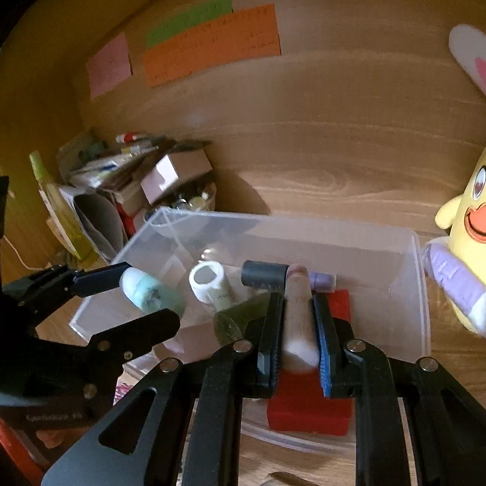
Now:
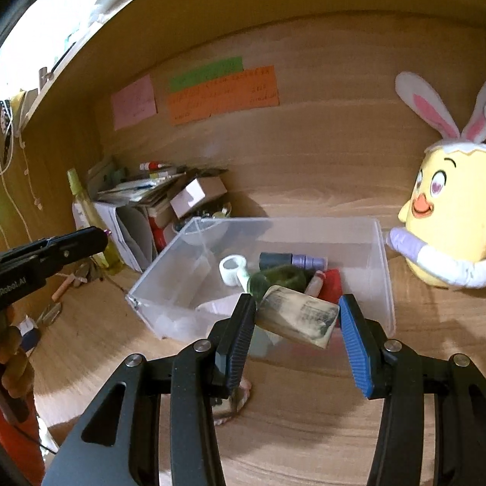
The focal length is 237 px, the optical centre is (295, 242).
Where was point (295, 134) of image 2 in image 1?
[303, 94]
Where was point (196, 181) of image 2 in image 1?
[167, 158]
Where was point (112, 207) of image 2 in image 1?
[71, 194]
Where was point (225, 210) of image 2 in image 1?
[205, 196]
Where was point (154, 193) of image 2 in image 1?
[118, 176]
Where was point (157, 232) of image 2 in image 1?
[127, 221]
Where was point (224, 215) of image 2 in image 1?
[203, 202]
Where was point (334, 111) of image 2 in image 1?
[359, 66]
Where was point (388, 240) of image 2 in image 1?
[428, 263]
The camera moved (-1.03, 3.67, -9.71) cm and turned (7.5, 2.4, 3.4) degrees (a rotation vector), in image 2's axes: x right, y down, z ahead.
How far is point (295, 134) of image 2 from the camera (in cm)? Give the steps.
In image 1: (303, 94)
Lens distortion: too large to triangulate
Estimated depth ≈ 32.8 cm
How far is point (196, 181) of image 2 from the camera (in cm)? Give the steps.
In image 1: (167, 158)
Lens distortion: too large to triangulate
Estimated depth ≈ 33.5 cm
